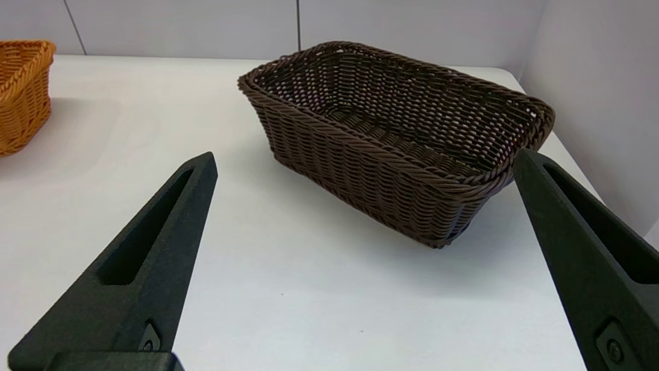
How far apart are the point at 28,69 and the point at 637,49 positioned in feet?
2.247

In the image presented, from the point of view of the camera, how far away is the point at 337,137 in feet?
1.107

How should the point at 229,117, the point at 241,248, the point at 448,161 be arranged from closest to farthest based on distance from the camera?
the point at 241,248 → the point at 448,161 → the point at 229,117

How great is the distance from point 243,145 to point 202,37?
29.4 centimetres

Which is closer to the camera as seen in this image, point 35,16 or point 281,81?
point 281,81

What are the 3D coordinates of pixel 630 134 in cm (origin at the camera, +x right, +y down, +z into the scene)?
(31.7, -5.3, 40.7)

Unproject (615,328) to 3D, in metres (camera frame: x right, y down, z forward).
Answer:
(0.055, 0.028, 0.076)

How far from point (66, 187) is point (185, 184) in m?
0.397

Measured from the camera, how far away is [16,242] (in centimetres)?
35.4

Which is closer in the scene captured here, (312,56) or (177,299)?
(177,299)

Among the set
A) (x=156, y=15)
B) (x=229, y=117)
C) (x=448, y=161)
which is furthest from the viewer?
(x=156, y=15)

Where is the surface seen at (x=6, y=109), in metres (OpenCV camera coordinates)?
(-0.365, -0.086, 0.434)

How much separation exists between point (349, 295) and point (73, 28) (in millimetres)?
682

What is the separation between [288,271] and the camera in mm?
329

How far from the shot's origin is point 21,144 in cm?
47.3

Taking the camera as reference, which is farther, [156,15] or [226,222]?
[156,15]

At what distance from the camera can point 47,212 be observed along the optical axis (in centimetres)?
38.6

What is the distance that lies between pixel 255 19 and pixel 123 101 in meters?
0.245

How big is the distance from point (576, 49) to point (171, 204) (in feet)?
1.880

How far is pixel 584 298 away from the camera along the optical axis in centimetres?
8.6

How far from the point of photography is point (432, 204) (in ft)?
1.020

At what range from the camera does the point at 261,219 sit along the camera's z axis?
14.86 inches

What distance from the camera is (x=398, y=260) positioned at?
1.107 ft
